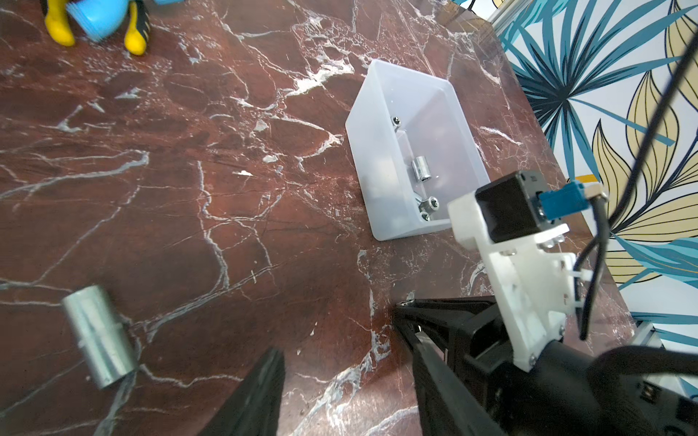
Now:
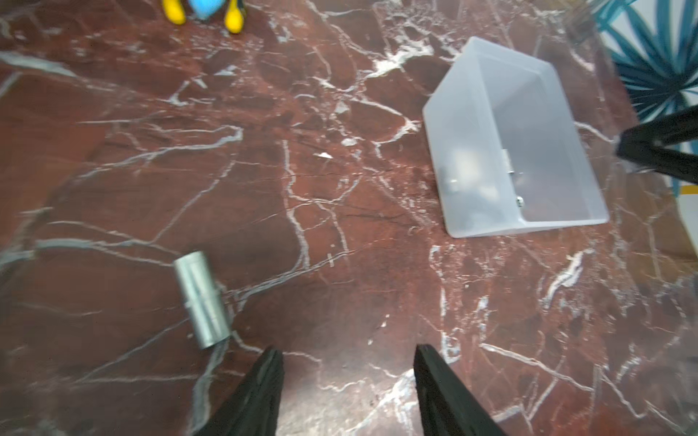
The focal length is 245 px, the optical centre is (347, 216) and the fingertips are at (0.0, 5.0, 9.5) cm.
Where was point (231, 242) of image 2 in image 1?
[138, 270]
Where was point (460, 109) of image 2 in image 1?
[372, 123]
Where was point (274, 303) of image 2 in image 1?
[190, 329]
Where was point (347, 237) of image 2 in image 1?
[271, 251]
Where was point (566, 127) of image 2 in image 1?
[465, 136]
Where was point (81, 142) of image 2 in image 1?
out of view
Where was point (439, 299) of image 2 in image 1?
[368, 300]
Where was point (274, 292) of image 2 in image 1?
[190, 317]
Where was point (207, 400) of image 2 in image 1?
out of view
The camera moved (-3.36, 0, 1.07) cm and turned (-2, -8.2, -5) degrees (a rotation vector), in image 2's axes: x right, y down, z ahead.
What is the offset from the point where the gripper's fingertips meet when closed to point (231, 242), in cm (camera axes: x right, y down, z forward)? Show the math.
Match in image 1: (138, 270)
Lens distortion: small
Corrected for the turn = (138, 270) rotated by (2, 8.2, 5) degrees = (190, 241)
Shift in x = 190 - 231 = -41 px
Pixels from centre = 190 - 347 = -157 px
Depth = (focal length · move right - pixels from centre · move ahead) / shift = (245 · (-3.36) - (-157) · 1.07) / (-41) = (-823.2 - (-167.99)) / (-41) = -655.21 / (-41) = 16.0 cm
Right of the camera ≈ -7.6 cm
Down from the camera ≈ 1.5 cm
From the fingertips = (right, down, depth) - fingertips = (-7.6, 1.5, 16.0) - (0.0, 5.0, 9.5) = (-7.6, -3.5, 6.5) cm
If I closed now, would that point be between the fingertips? no
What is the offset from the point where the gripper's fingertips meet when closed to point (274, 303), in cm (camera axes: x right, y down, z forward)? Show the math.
Match in image 1: (190, 329)
Lens distortion: small
Corrected for the turn = (190, 329) rotated by (2, 8.2, 5) degrees = (229, 299)
Shift in x = 229 - 274 = -45 px
Pixels from centre = 229 - 347 = -118 px
Depth = (focal length · move right - pixels from centre · move ahead) / shift = (245 · (-3.36) - (-118) · 1.07) / (-45) = (-823.2 - (-126.26)) / (-45) = -696.94 / (-45) = 15.5 cm
Right of the camera ≈ -4.7 cm
Down from the camera ≈ 5.2 cm
From the fingertips = (right, down, depth) - fingertips = (-4.7, 5.2, 15.5) - (0.0, 5.0, 9.5) = (-4.7, 0.2, 6.0) cm
If I closed now, would that point be between the fingertips? no
